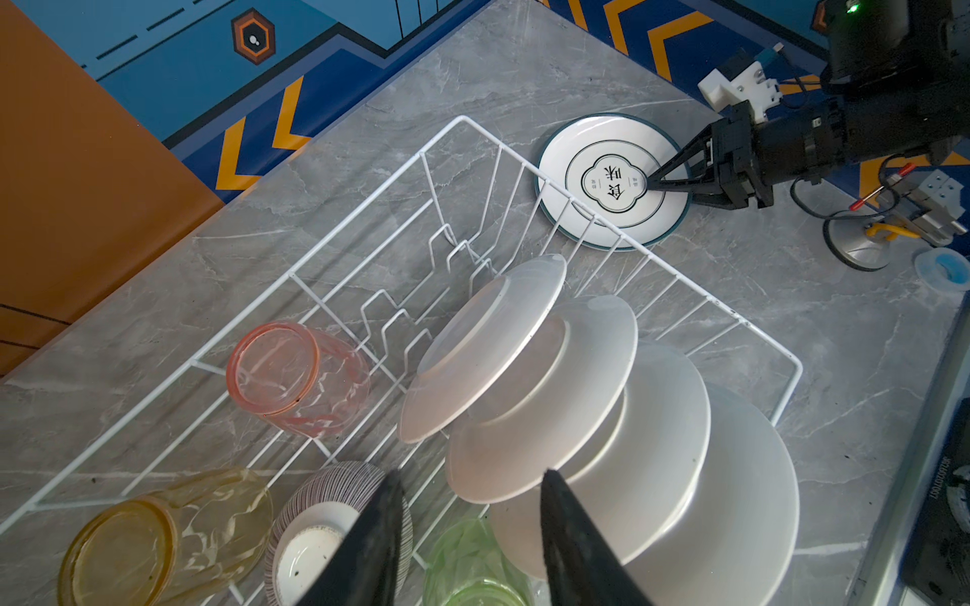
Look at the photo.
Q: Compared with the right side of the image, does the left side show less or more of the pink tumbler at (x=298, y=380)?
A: more
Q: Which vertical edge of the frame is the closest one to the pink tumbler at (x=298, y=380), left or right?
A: left
